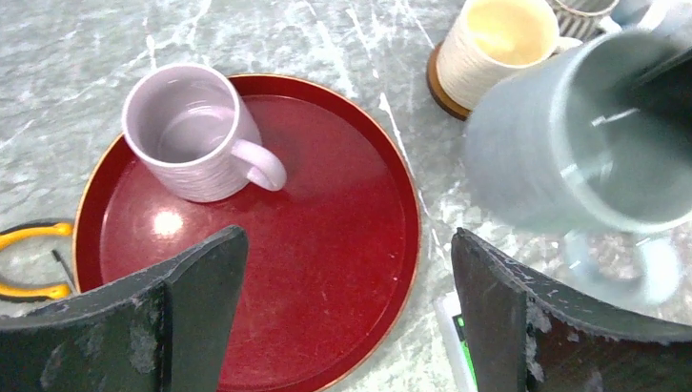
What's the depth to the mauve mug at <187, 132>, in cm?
41.0 centimetres
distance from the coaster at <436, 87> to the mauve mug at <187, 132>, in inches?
10.2 inches
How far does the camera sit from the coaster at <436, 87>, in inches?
17.1 inches
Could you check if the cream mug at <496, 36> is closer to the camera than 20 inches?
yes
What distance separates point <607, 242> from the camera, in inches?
16.2 inches
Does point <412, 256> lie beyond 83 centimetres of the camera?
no
